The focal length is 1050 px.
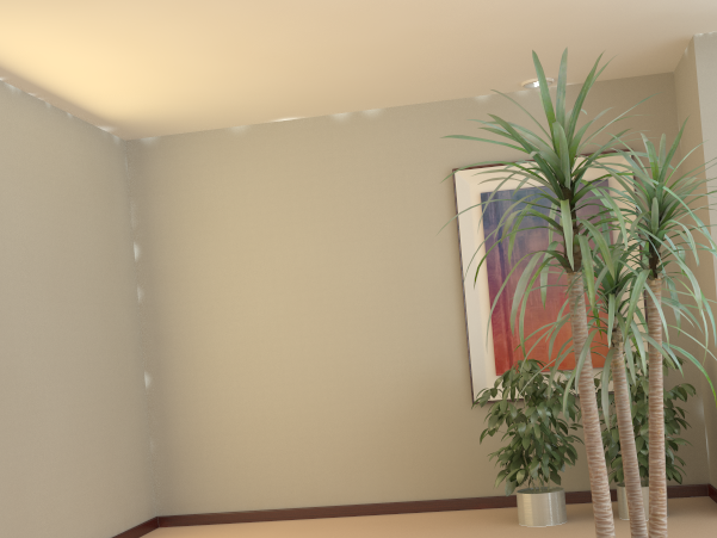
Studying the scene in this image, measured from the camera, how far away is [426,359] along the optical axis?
25.7ft

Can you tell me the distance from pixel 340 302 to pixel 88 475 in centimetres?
225

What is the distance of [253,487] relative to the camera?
26.2ft

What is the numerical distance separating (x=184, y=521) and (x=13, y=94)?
3.46 meters

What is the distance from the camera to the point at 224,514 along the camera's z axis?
7.98 meters

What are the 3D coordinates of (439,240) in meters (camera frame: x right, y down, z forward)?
(0.60, -0.21, 7.87)

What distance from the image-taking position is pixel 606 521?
9.91 ft

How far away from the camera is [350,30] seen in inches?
238

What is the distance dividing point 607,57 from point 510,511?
3.21 metres

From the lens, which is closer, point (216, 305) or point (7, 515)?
point (7, 515)

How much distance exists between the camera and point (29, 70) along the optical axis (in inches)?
246

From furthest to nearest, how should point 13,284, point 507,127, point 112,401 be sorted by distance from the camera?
point 112,401, point 13,284, point 507,127

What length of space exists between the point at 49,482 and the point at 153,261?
2.30 m

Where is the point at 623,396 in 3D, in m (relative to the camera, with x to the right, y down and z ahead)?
(0.79, 0.38, 3.15)

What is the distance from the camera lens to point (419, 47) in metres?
6.49

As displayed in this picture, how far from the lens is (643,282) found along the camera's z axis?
114 inches

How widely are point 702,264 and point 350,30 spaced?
9.45 feet

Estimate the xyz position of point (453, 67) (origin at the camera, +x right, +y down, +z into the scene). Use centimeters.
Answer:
(62, -132, 702)

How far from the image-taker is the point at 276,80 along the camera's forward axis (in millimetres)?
6951

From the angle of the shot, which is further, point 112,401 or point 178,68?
point 112,401

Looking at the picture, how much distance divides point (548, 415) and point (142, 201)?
3.60m

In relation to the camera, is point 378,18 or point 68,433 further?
point 68,433

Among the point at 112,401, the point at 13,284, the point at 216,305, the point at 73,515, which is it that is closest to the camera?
the point at 13,284
